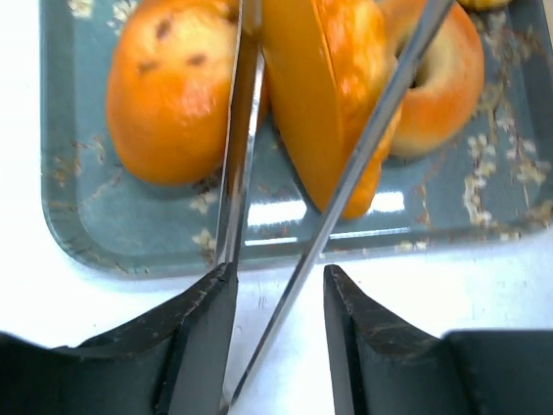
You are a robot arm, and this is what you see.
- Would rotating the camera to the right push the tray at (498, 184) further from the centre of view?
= no
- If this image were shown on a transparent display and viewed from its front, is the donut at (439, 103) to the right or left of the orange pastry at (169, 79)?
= right
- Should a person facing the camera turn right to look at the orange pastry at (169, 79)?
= yes
